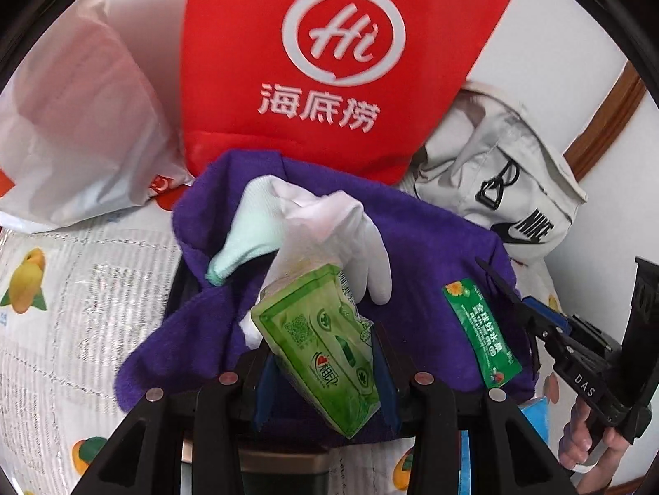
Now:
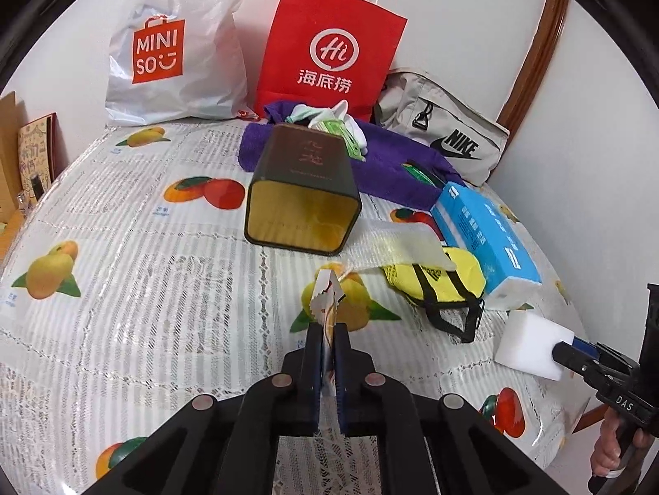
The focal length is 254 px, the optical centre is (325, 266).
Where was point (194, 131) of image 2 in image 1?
[76, 267]
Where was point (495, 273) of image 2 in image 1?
out of view
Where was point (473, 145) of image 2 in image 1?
[547, 228]
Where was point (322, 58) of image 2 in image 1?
[315, 56]
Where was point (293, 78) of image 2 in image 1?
[248, 101]
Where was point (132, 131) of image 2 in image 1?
[16, 257]
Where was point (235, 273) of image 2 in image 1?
out of view
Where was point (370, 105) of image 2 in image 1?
[410, 152]
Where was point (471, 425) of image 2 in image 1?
on the gripper
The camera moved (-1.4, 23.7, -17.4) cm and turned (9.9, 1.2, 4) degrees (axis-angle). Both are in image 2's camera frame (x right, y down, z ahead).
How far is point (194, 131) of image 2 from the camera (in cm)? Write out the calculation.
Same point in image 1: (76, 267)
Lens distortion: too large to triangulate
Depth ~ 30.0 cm
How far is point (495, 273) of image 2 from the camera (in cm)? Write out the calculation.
Same point in image 1: out of view, so can't triangulate
Depth ~ 20.5 cm
